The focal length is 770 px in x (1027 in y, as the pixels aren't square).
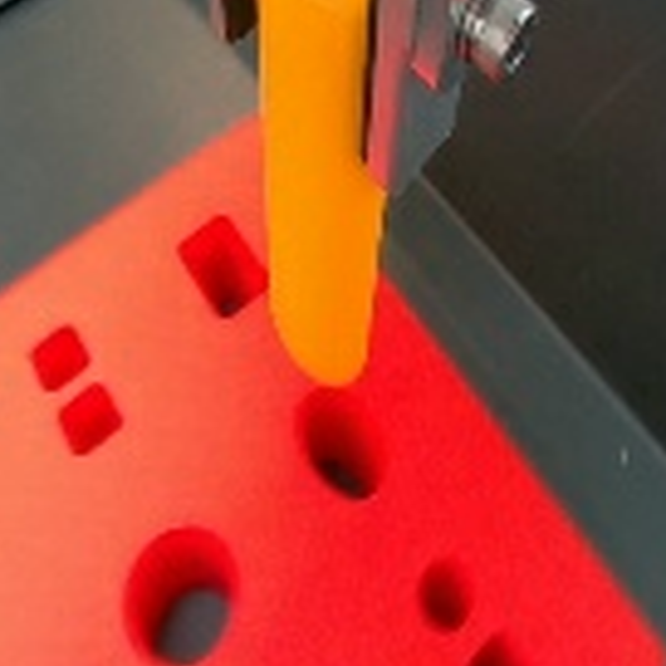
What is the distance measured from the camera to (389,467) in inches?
10.95

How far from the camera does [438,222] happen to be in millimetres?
383

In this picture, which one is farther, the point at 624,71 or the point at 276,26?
the point at 624,71

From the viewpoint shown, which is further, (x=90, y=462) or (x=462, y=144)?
(x=462, y=144)

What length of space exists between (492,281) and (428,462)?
0.369 ft

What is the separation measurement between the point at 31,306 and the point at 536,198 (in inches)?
8.69

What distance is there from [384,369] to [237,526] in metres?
0.07

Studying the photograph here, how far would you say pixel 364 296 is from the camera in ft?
0.62

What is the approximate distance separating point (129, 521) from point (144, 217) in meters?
0.10

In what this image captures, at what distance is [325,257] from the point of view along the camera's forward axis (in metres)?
0.17

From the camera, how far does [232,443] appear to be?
0.917ft

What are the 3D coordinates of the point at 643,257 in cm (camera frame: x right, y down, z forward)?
(12.7, -2.4, 31.9)

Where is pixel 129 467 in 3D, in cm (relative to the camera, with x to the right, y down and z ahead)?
(-7.3, 3.6, 27.5)

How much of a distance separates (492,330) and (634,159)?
8.6cm

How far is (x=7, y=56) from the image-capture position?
16.63 inches

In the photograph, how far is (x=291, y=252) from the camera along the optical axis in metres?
0.18

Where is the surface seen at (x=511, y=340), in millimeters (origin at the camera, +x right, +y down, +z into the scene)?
(81, 2, 358)

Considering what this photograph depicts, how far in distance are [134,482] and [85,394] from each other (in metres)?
0.04

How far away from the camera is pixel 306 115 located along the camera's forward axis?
0.470ft

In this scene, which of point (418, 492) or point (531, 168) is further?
point (531, 168)

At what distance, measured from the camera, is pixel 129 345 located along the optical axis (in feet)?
0.96

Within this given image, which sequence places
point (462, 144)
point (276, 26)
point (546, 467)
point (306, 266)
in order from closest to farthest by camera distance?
1. point (276, 26)
2. point (306, 266)
3. point (546, 467)
4. point (462, 144)

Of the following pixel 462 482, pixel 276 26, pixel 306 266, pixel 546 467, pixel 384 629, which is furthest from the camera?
pixel 546 467
